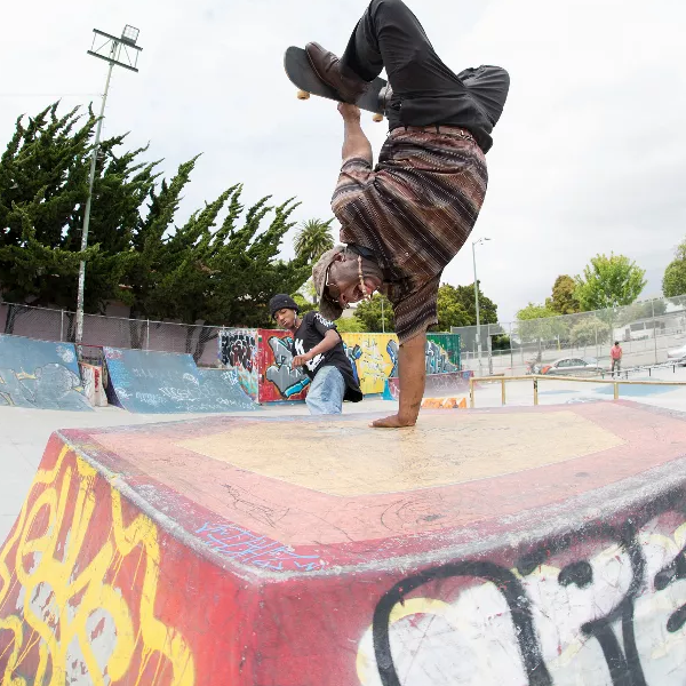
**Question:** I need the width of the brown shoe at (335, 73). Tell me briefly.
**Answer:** Around 9 centimeters across.

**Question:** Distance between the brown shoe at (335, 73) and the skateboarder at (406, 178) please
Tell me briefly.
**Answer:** About 61 centimeters, straight-line.

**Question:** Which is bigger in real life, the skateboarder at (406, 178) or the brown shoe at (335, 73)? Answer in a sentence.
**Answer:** The skateboarder is physically larger.

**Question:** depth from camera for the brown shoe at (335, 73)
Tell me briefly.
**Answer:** 323 centimeters from the camera.

